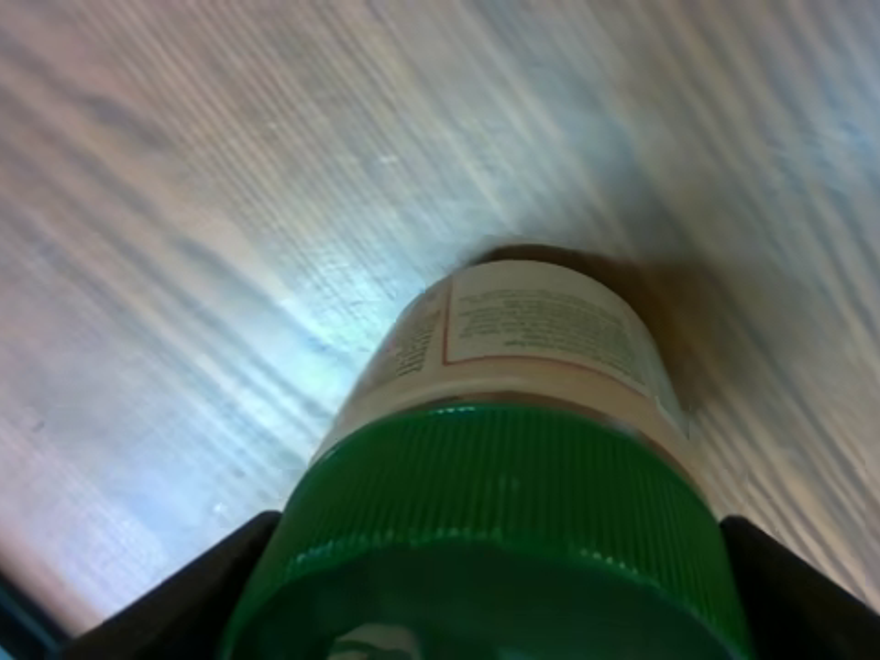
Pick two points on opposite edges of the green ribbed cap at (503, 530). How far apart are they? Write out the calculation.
True span ≈ 5.6 cm
Edges: (277, 530), (717, 530)
Apparent span = 717 − 277 = 440 px
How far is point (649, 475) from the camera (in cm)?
7.4
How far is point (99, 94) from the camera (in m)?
0.15
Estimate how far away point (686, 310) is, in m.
0.13
